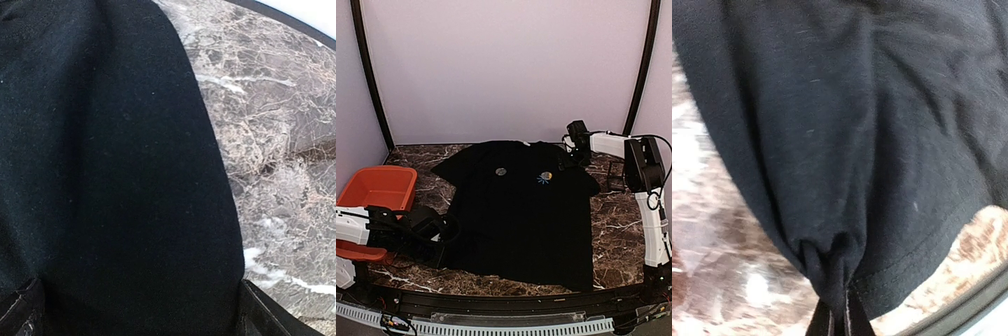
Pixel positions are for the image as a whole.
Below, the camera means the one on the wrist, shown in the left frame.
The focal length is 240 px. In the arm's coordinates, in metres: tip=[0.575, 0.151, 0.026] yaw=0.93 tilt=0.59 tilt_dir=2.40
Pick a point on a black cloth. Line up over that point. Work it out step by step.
Black cloth: pixel (95, 178)
Where the gripper would land: (139, 295)
Gap right in the image ≈ -0.018 m
Gap up in the image ≈ 0.049 m
Image right, in the arm's axes = (cos(yaw), sin(yaw)) = (cos(0.93), sin(0.93)) = (0.598, 0.802)
Image up, in the arm's axes = (-sin(yaw), cos(yaw)) = (-0.802, 0.598)
Move = gap right × image right + gap up × image up = -0.018 × (0.598, 0.802) + 0.049 × (-0.802, 0.598) = (-0.050, 0.015) m
Target = tip + move = (0.575, 0.151) + (-0.050, 0.015) = (0.525, 0.166) m
Length of the move = √((-0.050)² + 0.015²) = 0.052 m
Lined up to begin with (within 0.02 m)? 0.052 ≥ 0.02, so no
